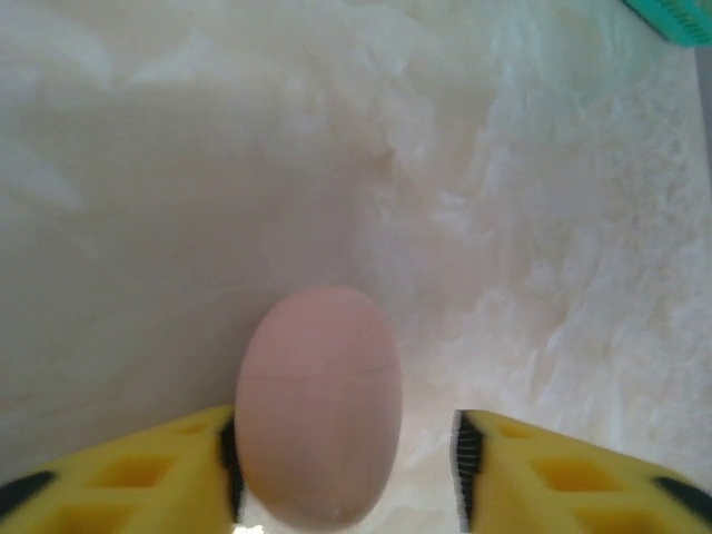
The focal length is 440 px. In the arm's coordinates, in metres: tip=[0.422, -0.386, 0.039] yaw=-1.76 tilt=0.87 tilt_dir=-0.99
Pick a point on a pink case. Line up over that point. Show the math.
Pink case: at (319, 406)
Where the gripper would land: (352, 430)
Error right in the picture: about -0.015 m
Error up in the picture: about 0.008 m
Picture right, in the arm's axes = (cos(yaw), sin(yaw)) = (cos(-1.76), sin(-1.76)) = (-0.188, -0.982)
Picture up, in the arm's axes = (-sin(yaw), cos(yaw)) = (0.982, -0.188)
Move = error right * picture right + error up * picture up = -0.015 * (-0.188, -0.982) + 0.008 * (0.982, -0.188) = (0.011, 0.013) m
Goal = tip + move = (0.422, -0.386) + (0.011, 0.013) = (0.433, -0.373) m
Length of the move = sqrt(0.011^2 + 0.013^2) = 0.017 m
Lined up to begin with (within 0.02 m)? 0.017 < 0.02, so yes
